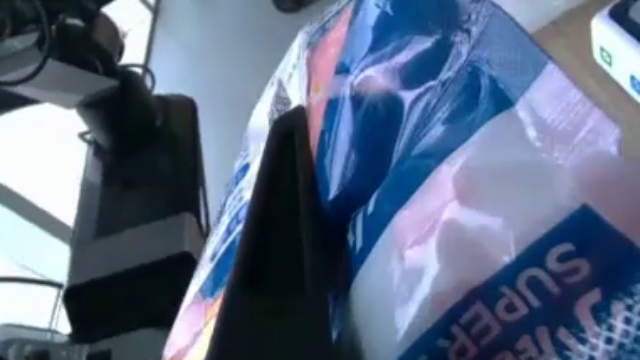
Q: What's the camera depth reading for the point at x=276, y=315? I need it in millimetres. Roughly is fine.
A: It's 77 millimetres away.
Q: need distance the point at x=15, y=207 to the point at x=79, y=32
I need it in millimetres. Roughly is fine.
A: roughly 1735 millimetres
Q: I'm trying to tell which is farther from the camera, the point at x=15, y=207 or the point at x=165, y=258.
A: The point at x=15, y=207.
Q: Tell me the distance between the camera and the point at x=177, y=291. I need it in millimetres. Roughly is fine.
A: 499 millimetres from the camera.
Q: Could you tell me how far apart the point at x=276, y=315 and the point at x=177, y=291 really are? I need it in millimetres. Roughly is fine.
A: About 449 millimetres, straight-line.
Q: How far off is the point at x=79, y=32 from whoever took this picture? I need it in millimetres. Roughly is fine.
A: The point at x=79, y=32 sits about 508 millimetres away.
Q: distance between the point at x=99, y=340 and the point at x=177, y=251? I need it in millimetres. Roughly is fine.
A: 121 millimetres
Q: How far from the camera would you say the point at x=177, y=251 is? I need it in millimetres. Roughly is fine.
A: It's 488 millimetres away.
